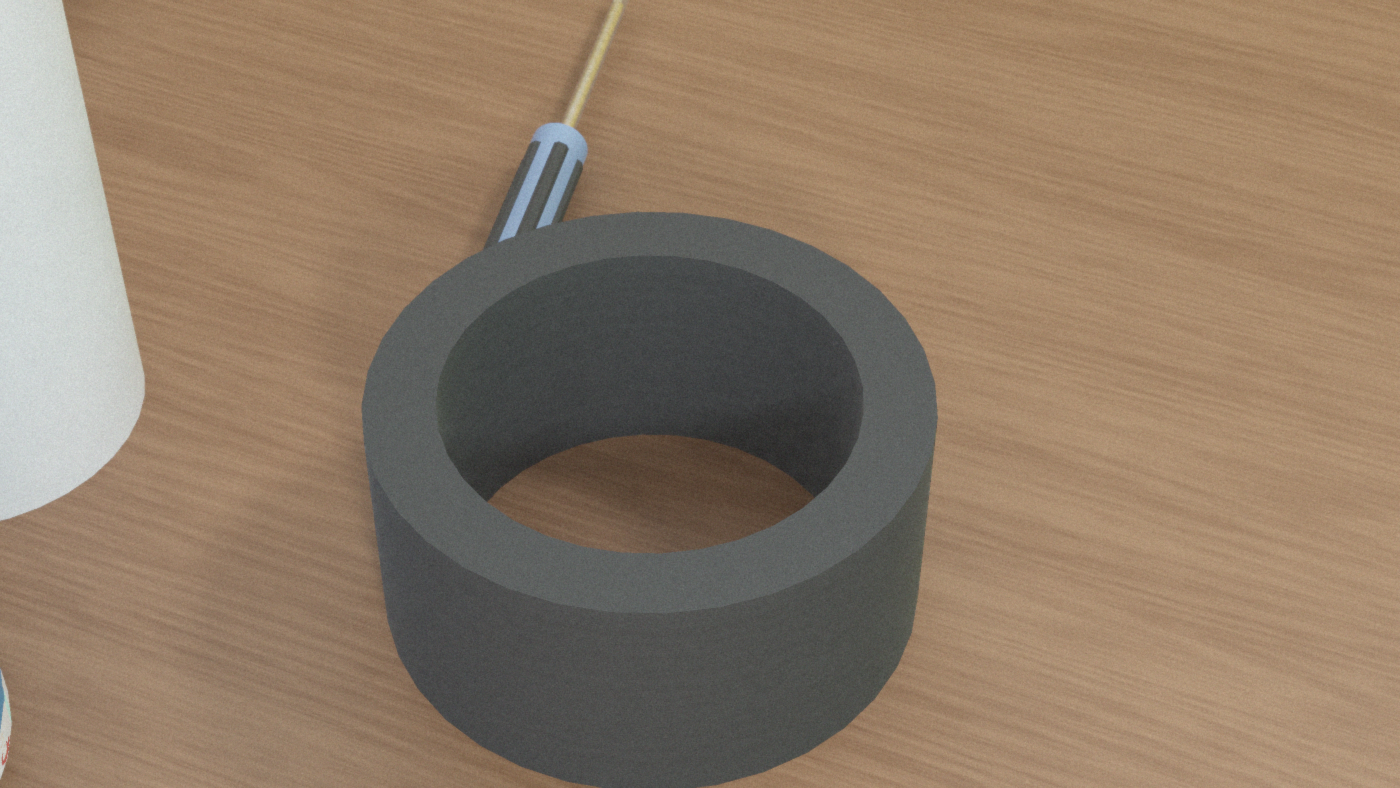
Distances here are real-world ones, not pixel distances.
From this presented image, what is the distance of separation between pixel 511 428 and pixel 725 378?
0.04 meters

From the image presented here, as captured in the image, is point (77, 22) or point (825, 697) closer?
point (825, 697)

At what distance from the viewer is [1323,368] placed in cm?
48.6

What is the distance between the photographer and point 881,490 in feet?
1.29

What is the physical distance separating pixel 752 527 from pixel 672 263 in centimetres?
5.5

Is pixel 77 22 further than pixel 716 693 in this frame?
Yes

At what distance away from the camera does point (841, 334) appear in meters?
0.42

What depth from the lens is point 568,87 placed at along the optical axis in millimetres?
555

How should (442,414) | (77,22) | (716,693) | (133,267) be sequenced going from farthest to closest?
(77,22) → (133,267) → (442,414) → (716,693)

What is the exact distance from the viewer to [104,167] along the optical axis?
1.744ft

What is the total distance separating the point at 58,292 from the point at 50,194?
0.83 inches

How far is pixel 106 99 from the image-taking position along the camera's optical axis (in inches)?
21.66

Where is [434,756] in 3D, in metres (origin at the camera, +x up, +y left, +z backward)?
(-0.065, 0.047, -0.411)

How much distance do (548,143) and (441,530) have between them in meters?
0.15

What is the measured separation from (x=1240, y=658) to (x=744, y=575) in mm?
108

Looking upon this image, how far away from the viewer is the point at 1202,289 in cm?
50.4

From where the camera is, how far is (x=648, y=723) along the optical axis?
393 mm

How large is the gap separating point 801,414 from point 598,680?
0.276ft

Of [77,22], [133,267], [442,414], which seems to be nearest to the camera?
[442,414]

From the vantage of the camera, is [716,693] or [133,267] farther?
[133,267]

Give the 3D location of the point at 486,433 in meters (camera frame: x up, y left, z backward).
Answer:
(-0.008, 0.041, -0.445)

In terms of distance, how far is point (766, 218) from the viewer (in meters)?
0.52

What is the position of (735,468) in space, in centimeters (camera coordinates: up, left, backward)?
(-1.5, -0.7, -46.3)
